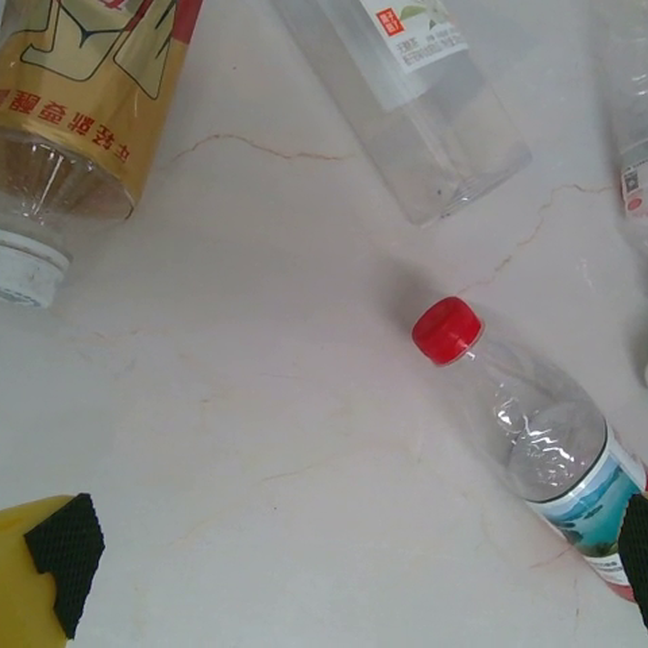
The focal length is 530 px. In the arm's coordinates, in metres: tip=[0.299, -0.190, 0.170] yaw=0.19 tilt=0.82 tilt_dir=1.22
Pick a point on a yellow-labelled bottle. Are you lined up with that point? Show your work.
Yellow-labelled bottle: at (65, 110)
Spot straight below the gripper: (182, 478)
Offset right in the picture ≈ -0.057 m
Offset up in the picture ≈ 0.118 m
Picture right, in the arm's axes = (cos(yaw), sin(yaw)) = (cos(0.19), sin(0.19)) = (0.982, 0.189)
Picture up, in the arm's axes = (-sin(yaw), cos(yaw)) = (-0.189, 0.982)
Move = offset right × picture right + offset up × picture up = -0.057 × (0.982, 0.189) + 0.118 × (-0.189, 0.982) = (-0.078, 0.105) m
New position = tip + move = (0.299, -0.190) + (-0.078, 0.105) = (0.221, -0.085) m
Length of the move = √((-0.078)² + 0.105²) = 0.131 m
Lined up (within 0.02 m)? 0.131 ≥ 0.02, so no
